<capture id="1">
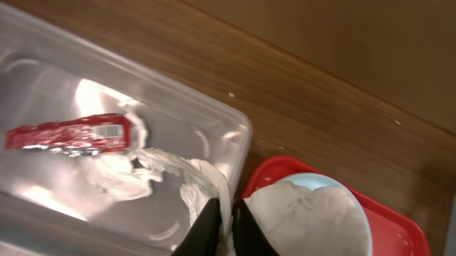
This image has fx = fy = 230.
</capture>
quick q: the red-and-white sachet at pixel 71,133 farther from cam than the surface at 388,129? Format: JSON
{"answer": false}
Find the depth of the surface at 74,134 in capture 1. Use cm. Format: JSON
{"answer_cm": 26.4}
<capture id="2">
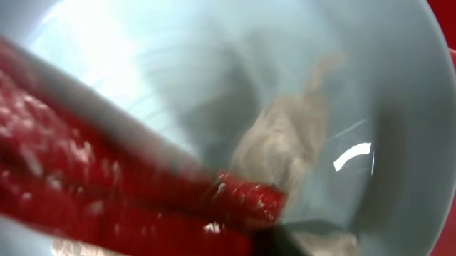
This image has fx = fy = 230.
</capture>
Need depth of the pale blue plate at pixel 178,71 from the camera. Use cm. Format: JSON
{"answer_cm": 8.6}
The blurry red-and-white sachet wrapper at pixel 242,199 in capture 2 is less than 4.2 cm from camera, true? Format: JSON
{"answer": false}
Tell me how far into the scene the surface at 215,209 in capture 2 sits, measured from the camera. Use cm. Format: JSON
{"answer_cm": 8.7}
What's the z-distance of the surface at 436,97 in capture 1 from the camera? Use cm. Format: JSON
{"answer_cm": 34.0}
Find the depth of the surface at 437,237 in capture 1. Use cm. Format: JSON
{"answer_cm": 36.7}
